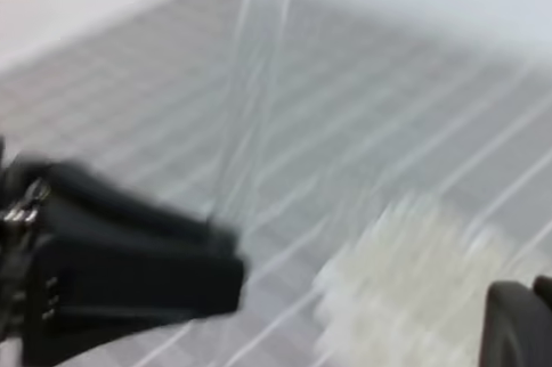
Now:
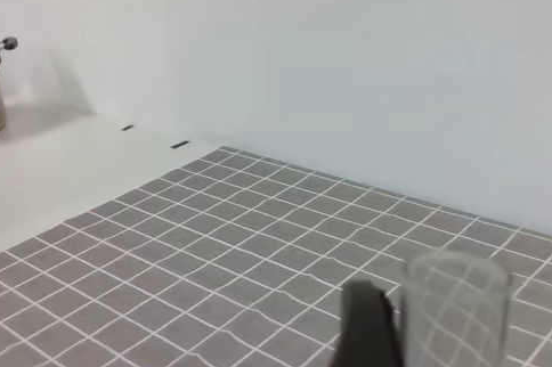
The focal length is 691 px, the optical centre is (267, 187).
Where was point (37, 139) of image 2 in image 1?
out of view
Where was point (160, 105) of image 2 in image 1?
out of view
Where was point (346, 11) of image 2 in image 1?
out of view
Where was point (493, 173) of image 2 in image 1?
[476, 0]
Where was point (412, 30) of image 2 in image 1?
out of view
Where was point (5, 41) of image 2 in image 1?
out of view
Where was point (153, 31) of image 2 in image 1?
out of view
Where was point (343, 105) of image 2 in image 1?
out of view
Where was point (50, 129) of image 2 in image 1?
out of view
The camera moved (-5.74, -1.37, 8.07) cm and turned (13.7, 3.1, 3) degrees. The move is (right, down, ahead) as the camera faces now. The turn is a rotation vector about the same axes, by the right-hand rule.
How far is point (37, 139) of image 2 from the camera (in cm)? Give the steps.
Same point in image 1: out of view, so can't triangulate
Estimated depth ~ 112.7 cm
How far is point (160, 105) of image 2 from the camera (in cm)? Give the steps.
Same point in image 1: out of view, so can't triangulate
Estimated depth ~ 109.1 cm
